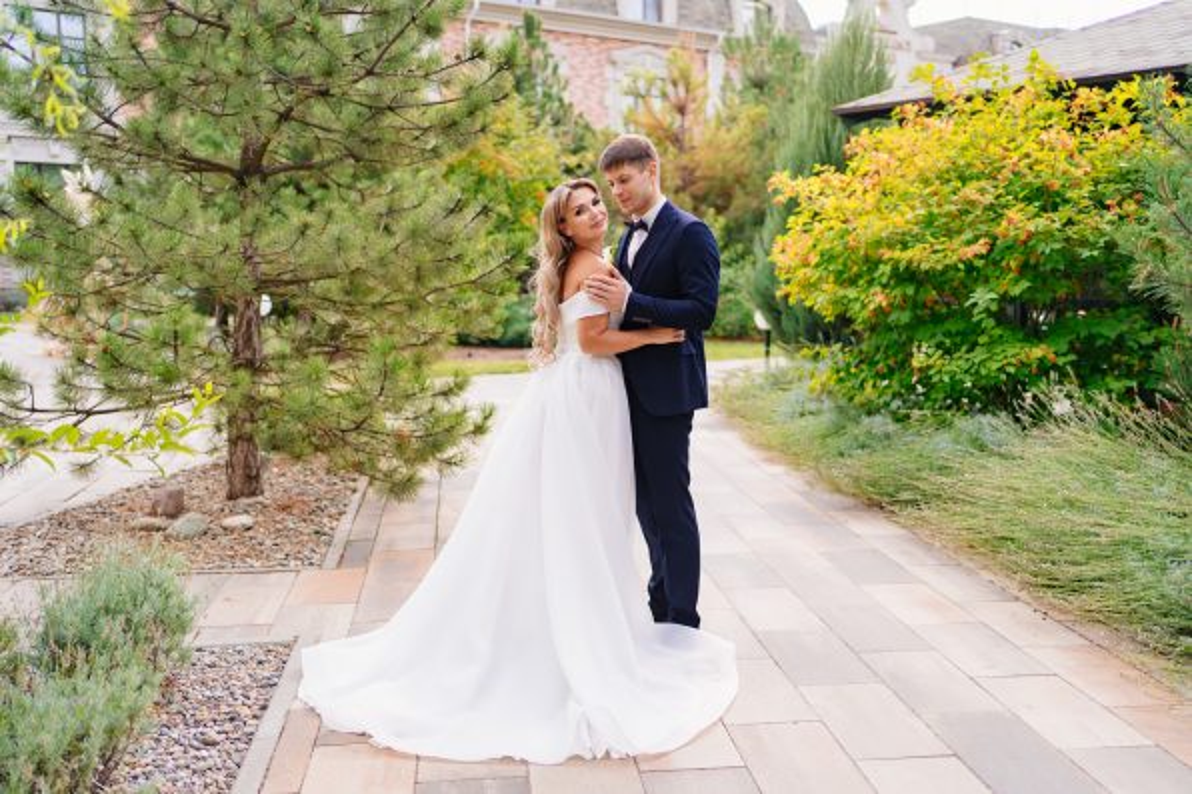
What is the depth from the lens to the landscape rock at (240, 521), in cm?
553.5
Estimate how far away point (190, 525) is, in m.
5.438
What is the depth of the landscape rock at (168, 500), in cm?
575.4
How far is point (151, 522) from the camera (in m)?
5.566
